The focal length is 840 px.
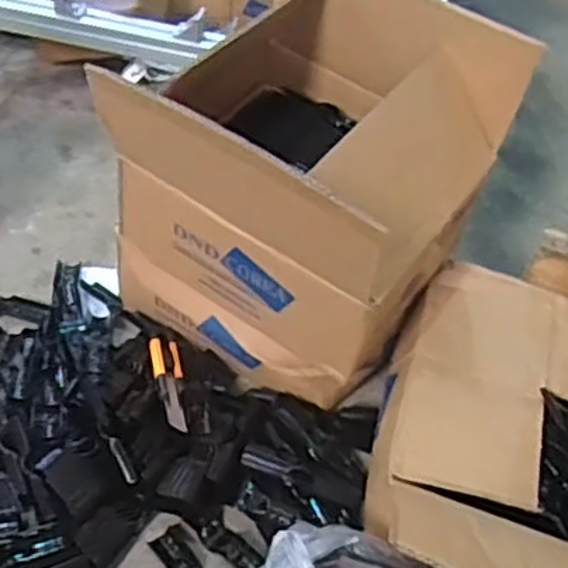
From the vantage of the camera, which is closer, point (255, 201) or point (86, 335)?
point (255, 201)

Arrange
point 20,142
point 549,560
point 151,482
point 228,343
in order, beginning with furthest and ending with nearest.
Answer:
point 20,142
point 228,343
point 151,482
point 549,560

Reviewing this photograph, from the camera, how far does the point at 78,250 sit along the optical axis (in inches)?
43.78

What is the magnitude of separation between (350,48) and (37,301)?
49.0cm

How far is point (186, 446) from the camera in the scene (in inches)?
33.94

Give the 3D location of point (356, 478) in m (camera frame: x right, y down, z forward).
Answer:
(0.078, 0.211, 0.899)

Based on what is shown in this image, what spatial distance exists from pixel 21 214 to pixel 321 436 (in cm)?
54.3

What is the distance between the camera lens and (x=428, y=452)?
800mm

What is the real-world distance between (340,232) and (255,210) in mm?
105

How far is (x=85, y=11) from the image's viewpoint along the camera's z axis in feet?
4.005

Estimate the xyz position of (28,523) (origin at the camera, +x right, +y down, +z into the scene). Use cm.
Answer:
(-25.4, 23.8, 80.9)

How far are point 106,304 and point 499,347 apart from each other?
47.5 cm

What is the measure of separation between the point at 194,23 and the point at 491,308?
1.913 ft

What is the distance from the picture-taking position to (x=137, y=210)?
0.894 m

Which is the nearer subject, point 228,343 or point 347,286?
point 347,286

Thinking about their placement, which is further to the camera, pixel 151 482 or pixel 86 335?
pixel 86 335

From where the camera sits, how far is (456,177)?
867 mm

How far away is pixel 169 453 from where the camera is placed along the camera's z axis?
853 millimetres

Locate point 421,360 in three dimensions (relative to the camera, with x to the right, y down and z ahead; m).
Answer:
(0.145, 0.081, 0.889)

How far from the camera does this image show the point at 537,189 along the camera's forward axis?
4.205 feet

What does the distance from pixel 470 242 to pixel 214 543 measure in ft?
1.988

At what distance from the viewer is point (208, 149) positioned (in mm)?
732

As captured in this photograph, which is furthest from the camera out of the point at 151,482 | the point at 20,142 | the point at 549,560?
the point at 20,142
